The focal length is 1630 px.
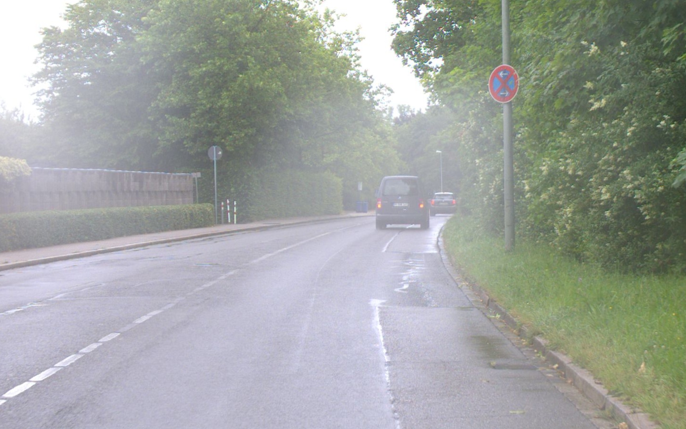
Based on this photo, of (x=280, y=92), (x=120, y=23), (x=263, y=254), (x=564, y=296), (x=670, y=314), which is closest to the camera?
(x=670, y=314)

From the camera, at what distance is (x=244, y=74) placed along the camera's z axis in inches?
2891

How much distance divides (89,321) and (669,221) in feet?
21.4

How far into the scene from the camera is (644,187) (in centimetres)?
1770

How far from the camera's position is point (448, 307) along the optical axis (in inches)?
776

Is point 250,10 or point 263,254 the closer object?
point 263,254

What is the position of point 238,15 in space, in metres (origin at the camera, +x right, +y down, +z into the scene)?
(-4.60, -8.67, 71.53)

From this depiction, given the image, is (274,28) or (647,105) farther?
(274,28)

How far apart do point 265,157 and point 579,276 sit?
188 ft

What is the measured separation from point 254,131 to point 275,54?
3.66 meters

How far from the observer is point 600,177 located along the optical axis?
19224mm

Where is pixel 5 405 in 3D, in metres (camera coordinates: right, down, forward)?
(-2.26, 1.27, 10.98)

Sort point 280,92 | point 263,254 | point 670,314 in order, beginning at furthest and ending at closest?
point 280,92
point 263,254
point 670,314

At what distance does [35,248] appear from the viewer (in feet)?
130

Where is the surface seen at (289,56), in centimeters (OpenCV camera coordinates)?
(-242, -706, 7376)

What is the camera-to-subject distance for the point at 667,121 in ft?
59.4

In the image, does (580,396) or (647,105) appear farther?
(647,105)

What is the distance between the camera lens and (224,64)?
71.8m

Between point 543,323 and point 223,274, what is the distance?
1134 cm

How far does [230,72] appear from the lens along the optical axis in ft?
243

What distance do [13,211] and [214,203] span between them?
2442cm

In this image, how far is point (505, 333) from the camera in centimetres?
1600

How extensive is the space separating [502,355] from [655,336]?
6.09ft
